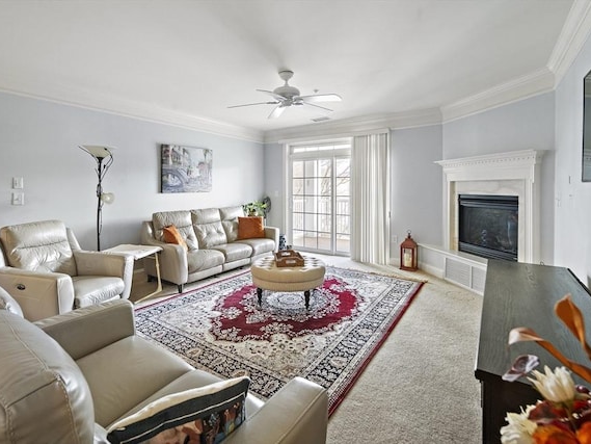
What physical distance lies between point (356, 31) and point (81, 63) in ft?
8.54

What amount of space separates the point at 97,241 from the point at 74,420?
4.07 meters

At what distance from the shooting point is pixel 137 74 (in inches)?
134

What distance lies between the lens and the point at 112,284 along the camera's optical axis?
9.95 feet

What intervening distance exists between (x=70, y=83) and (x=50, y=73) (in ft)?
1.03

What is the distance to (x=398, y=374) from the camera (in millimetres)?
2249

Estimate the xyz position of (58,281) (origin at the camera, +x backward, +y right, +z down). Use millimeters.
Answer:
(-2506, -1851, 462)

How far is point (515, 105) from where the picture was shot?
3.85 metres

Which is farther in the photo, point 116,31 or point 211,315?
point 211,315

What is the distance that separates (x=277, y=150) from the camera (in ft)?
22.2

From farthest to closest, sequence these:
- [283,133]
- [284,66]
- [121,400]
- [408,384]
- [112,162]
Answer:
[283,133] > [112,162] > [284,66] > [408,384] > [121,400]

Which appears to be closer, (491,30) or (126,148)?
(491,30)

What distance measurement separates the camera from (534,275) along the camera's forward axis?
242 centimetres

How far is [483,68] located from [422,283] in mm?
2561

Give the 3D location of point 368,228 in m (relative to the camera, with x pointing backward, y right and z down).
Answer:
(-5.67, 1.24, 0.11)

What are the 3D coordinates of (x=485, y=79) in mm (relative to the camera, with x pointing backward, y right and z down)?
(-3681, 2098, -1574)

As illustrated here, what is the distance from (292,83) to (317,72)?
1.42ft

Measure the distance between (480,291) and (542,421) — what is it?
383cm

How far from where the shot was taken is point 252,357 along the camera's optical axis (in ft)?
8.02

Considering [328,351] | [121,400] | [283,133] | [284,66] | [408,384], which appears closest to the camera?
[121,400]

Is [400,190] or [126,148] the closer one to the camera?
[126,148]

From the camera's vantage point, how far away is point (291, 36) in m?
2.62

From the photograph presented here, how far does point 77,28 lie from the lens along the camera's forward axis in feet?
8.01
